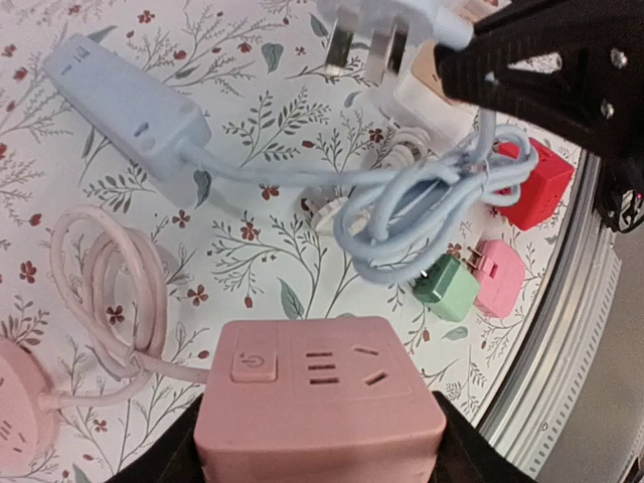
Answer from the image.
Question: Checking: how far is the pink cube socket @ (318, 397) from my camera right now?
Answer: ~7.7cm

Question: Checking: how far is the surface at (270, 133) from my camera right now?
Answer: ~25.6cm

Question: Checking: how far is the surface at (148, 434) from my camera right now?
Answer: ~19.9cm

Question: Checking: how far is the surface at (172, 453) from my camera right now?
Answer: ~6.0cm

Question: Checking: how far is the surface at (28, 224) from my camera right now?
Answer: ~19.3cm

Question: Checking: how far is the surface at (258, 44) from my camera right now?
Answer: ~26.4cm

